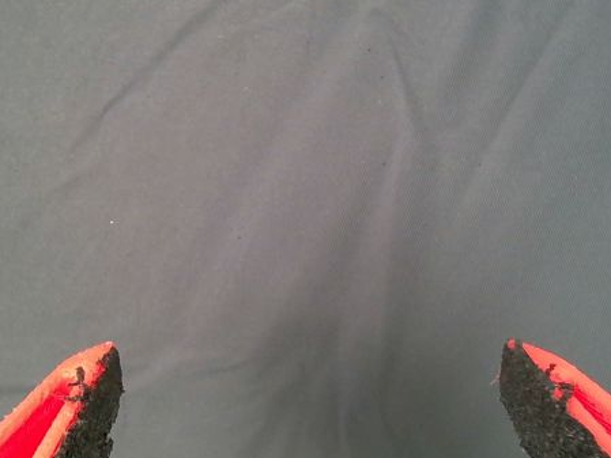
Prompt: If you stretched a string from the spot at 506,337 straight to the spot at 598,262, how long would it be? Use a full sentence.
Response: The vector from the spot at 506,337 to the spot at 598,262 has a length of 5.6 centimetres.

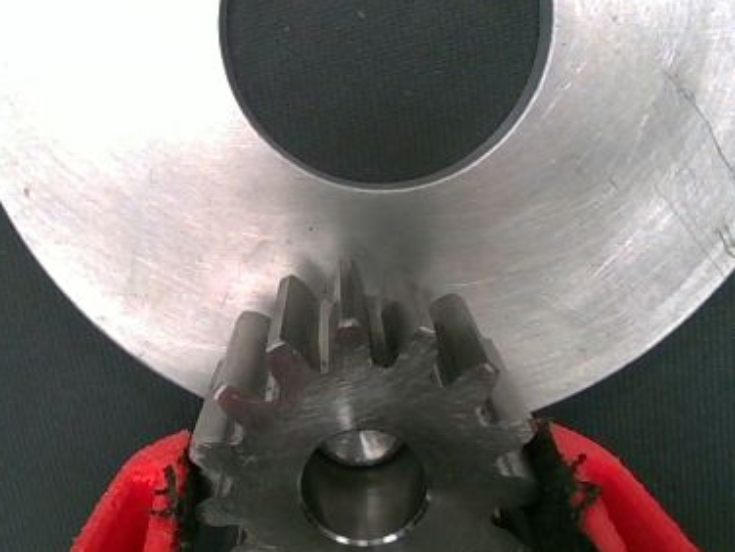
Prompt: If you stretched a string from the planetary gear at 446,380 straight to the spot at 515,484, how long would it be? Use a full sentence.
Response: The vector from the planetary gear at 446,380 to the spot at 515,484 has a length of 1.5 centimetres.

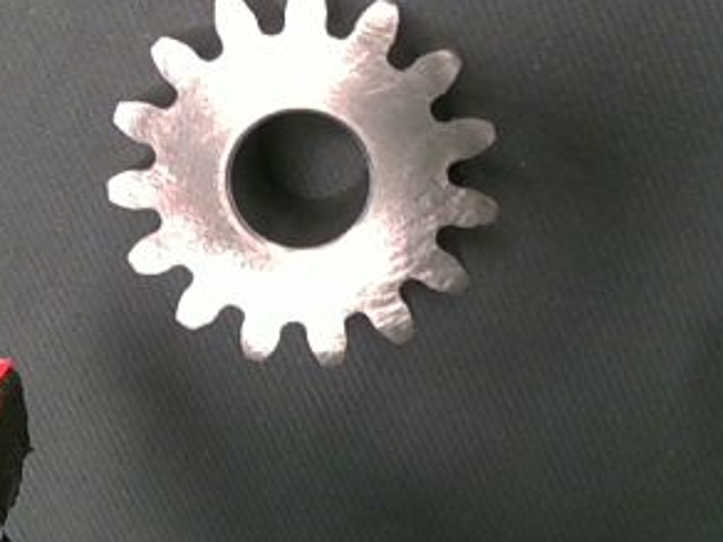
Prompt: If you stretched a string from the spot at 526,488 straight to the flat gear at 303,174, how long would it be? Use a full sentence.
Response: The vector from the spot at 526,488 to the flat gear at 303,174 has a length of 5.3 centimetres.

